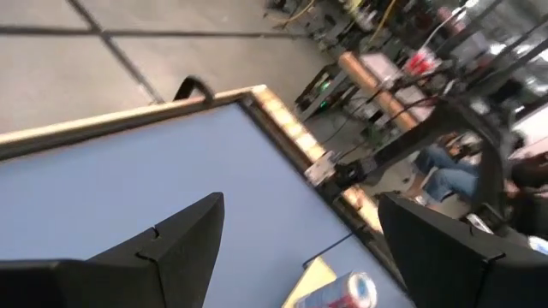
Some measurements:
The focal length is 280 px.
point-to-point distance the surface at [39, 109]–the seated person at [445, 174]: 102.9 inches
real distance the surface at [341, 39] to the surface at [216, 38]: 81.6 inches
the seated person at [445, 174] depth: 85.4 inches
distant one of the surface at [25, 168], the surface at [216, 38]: the surface at [216, 38]
